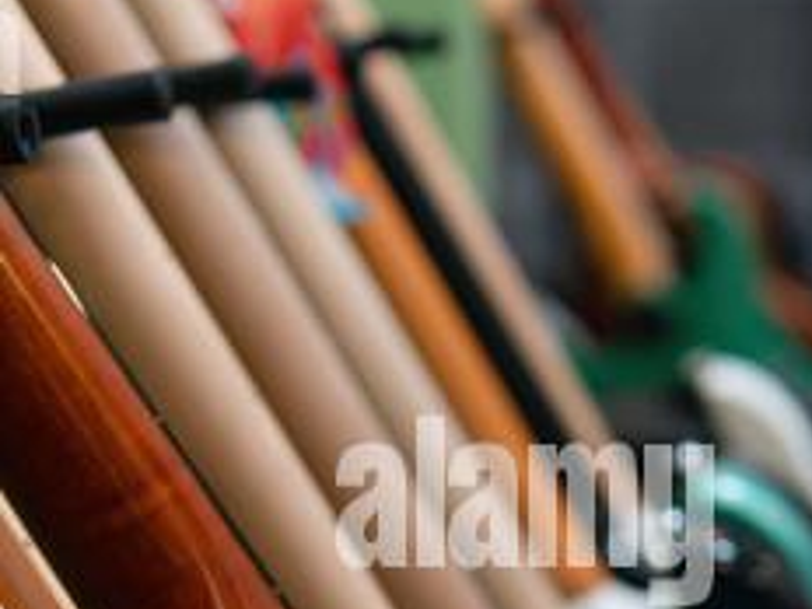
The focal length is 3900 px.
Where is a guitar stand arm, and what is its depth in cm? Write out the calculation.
Position in the image: (390, 47)
Edges: (337, 54), (446, 36)
Span in the image = sqrt((446 - 337)^2 + (54 - 36)^2) = 110 px
Actual span ≈ 8.4 cm
Depth = focal length * actual span / span in the image = 3900 * 8.4 / 110 = 297.8 cm
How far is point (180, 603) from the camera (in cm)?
211.5
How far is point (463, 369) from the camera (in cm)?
303.2
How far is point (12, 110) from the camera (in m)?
2.147
